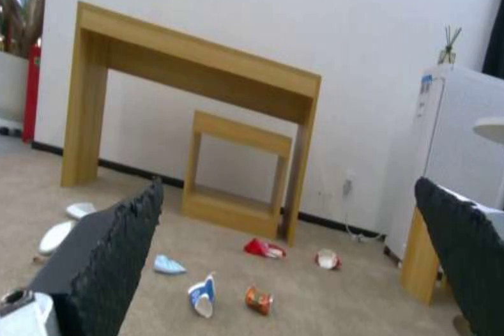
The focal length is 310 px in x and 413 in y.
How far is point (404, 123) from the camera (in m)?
2.442
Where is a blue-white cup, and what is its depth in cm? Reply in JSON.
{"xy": [202, 292], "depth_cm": 101.7}
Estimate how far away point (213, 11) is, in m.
2.239
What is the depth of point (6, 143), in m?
2.167
